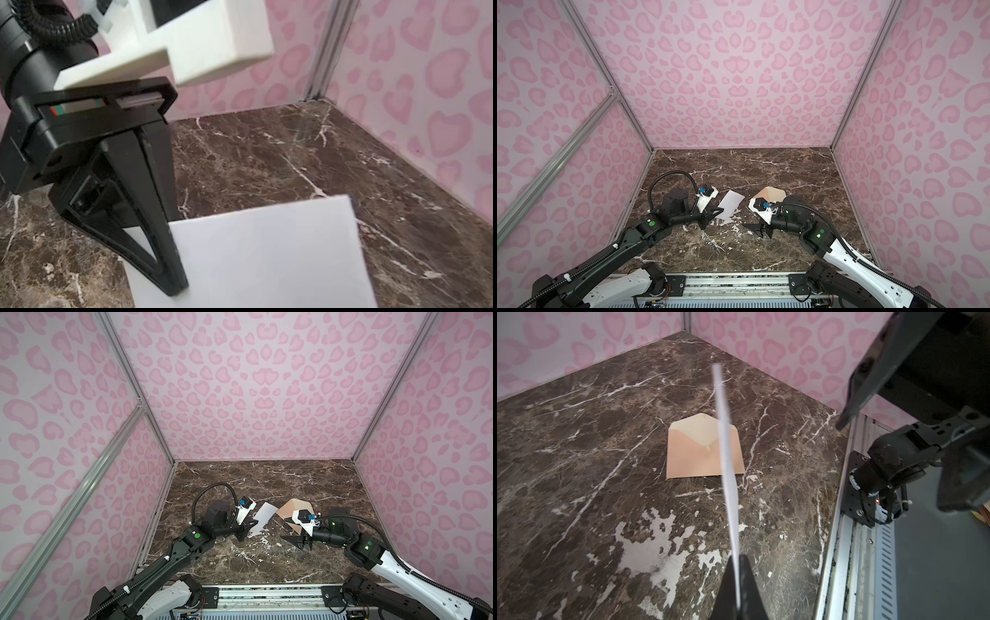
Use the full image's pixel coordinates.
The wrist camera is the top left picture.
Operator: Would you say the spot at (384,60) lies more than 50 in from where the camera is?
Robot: No
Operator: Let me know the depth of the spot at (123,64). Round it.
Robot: Approx. 14 cm
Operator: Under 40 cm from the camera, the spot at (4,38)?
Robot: Yes
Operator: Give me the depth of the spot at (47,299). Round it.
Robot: Approx. 36 cm
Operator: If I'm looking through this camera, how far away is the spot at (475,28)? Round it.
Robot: Approx. 70 cm
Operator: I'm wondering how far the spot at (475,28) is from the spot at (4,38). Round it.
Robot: Approx. 69 cm
